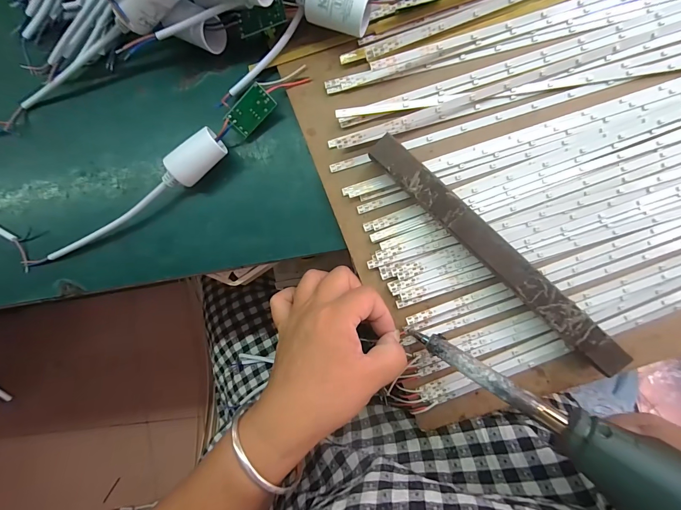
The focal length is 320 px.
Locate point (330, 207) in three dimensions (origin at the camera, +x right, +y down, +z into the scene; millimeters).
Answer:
(-8, -37, 255)

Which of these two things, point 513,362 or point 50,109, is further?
point 50,109

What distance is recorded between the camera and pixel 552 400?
313 mm

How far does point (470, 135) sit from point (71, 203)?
34.2cm

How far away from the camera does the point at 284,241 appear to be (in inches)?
10.15

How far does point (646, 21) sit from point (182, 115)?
0.353 m

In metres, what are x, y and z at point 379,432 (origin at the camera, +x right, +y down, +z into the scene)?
(0.034, 0.151, 0.277)

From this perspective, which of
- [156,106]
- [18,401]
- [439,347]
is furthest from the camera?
[18,401]

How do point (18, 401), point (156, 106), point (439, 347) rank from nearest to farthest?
point (439, 347) → point (156, 106) → point (18, 401)

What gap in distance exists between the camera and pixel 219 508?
0.197 meters

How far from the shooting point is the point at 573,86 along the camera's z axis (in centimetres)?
23.1

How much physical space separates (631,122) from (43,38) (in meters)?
0.484

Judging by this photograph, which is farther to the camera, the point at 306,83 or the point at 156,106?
the point at 156,106

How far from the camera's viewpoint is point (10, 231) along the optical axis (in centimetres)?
29.8

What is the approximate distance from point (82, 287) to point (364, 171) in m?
0.267

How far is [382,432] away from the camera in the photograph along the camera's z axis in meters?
0.276

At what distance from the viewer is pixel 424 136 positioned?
24.3 centimetres

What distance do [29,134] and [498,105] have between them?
404 millimetres

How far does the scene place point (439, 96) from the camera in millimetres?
240

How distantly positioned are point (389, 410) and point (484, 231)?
0.166 metres

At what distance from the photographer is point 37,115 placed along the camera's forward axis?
299 millimetres

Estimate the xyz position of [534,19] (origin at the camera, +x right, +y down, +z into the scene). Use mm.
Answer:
(138, -168, 231)
